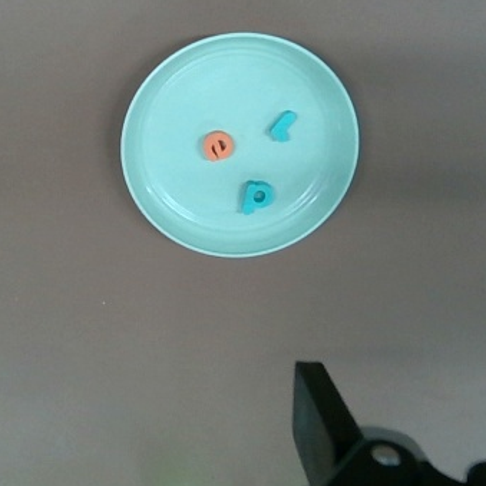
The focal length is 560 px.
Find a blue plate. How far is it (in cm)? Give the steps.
Location: (234, 83)
Endpoints: (121, 144), (357, 144)
Span in pixels = 357 - 121 = 236 px
Actual span ≈ 19.8 cm
Distance from the camera = focal length × actual span / span in pixels = 560 × 19.8 / 236 = 47.0 cm
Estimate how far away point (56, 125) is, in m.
0.489
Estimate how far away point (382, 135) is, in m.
0.484
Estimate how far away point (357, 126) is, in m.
0.481
